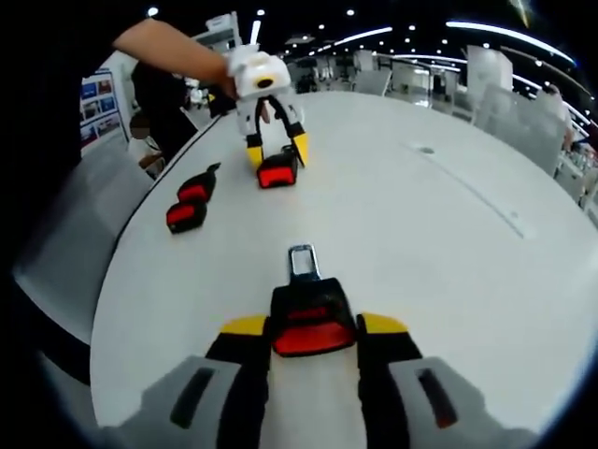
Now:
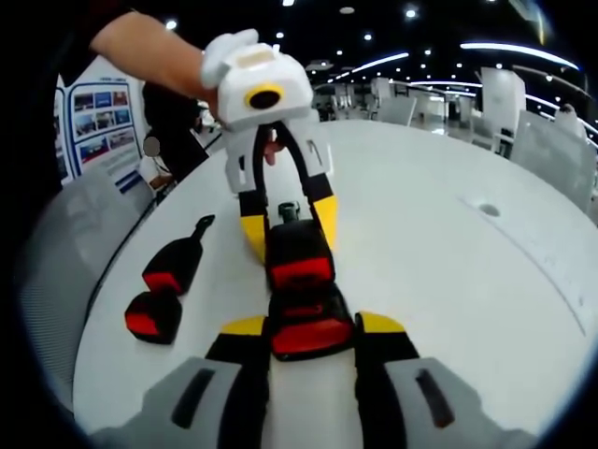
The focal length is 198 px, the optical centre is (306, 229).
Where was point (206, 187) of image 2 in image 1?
[205, 150]
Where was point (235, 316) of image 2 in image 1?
[244, 204]
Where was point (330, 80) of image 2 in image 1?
[311, 53]
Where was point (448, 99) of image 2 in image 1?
[434, 73]
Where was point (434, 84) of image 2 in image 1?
[419, 58]
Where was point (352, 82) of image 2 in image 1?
[334, 54]
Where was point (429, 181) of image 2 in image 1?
[381, 134]
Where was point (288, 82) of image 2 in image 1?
[277, 74]
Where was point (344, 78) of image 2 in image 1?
[326, 50]
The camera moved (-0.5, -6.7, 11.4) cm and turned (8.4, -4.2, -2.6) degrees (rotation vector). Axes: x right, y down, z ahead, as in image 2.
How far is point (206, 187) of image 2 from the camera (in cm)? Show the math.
Match in image 1: (205, 150)
Lens distortion: too large to triangulate
Depth ≈ 42.6 cm
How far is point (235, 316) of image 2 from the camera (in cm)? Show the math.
Match in image 1: (244, 204)
Lens distortion: too large to triangulate
Depth ≈ 13.7 cm
